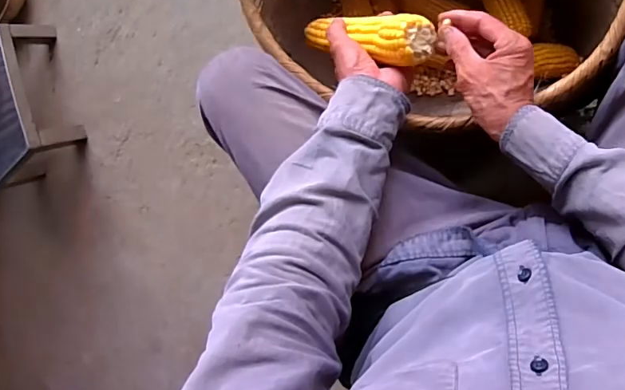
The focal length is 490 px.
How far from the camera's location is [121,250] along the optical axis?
1.226m

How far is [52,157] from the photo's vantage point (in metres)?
1.247

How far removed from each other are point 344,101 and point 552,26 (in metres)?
0.542

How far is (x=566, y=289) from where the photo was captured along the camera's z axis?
27.9 centimetres

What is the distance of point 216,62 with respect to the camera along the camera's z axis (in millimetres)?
511

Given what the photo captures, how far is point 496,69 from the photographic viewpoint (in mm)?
408

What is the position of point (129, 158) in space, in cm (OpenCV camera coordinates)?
(-45.0, -9.3, 114.3)

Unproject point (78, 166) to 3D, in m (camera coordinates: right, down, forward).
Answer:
(-0.636, -0.085, 1.221)

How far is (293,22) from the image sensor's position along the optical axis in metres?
0.675

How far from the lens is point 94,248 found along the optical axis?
126.1cm

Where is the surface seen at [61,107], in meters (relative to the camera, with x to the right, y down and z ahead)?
(-0.708, -0.248, 1.228)

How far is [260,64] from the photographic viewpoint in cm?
50.8

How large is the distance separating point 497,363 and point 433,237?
226 mm

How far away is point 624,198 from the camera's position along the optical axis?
33.1cm
